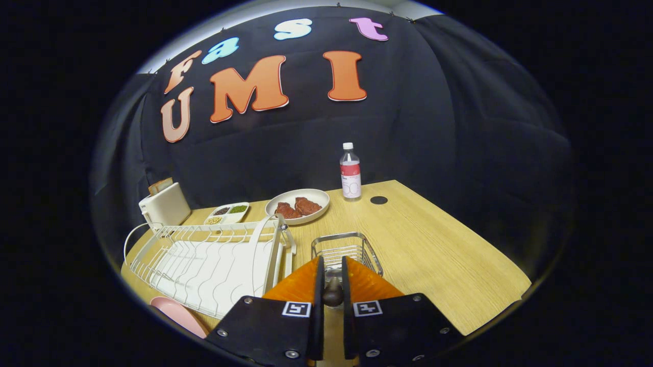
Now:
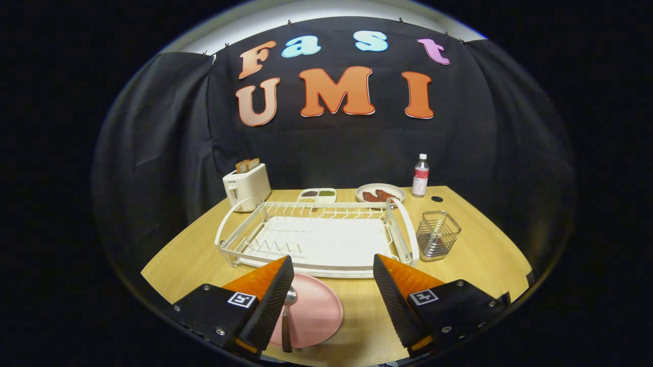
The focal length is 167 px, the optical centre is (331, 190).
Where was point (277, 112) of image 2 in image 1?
[191, 123]
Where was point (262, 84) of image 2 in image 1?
[179, 96]
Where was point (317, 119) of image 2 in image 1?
[228, 123]
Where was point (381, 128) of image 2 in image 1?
[301, 121]
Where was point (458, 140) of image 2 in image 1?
[404, 122]
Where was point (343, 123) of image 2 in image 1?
[257, 122]
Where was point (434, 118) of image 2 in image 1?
[367, 99]
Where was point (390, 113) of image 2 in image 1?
[311, 101]
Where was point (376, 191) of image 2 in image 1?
[296, 200]
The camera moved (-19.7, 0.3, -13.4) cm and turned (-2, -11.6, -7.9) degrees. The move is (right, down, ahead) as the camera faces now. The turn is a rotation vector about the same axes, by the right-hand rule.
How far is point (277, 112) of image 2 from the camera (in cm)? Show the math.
In image 1: (191, 123)
Lens distortion: too large to triangulate
Depth ≈ 72.1 cm
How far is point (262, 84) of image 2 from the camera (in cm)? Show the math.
In image 1: (179, 96)
Lens distortion: too large to triangulate
Depth ≈ 65.0 cm
